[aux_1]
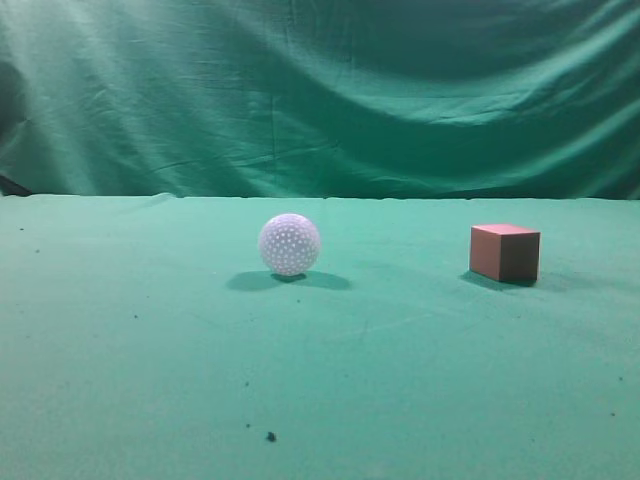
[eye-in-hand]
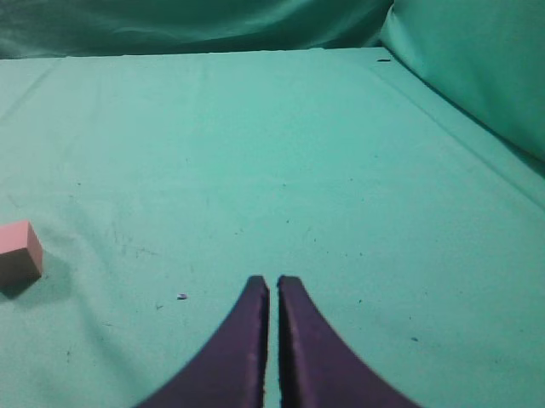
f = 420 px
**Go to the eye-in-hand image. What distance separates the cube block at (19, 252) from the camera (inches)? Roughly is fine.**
About 11 inches from the camera.

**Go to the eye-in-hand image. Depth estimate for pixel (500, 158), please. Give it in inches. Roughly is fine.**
The depth is 16 inches.

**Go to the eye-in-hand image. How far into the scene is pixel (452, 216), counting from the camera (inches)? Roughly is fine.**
Estimated at 13 inches.

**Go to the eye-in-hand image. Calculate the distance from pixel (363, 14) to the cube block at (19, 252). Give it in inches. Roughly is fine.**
Somewhere around 23 inches.

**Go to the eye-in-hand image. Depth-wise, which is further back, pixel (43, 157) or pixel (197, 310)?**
Pixel (43, 157) is the more distant one.

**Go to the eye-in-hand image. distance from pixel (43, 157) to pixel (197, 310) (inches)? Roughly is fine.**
Somewhere around 10 inches.

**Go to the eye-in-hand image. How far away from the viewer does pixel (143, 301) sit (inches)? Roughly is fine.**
Depth: 11 inches.

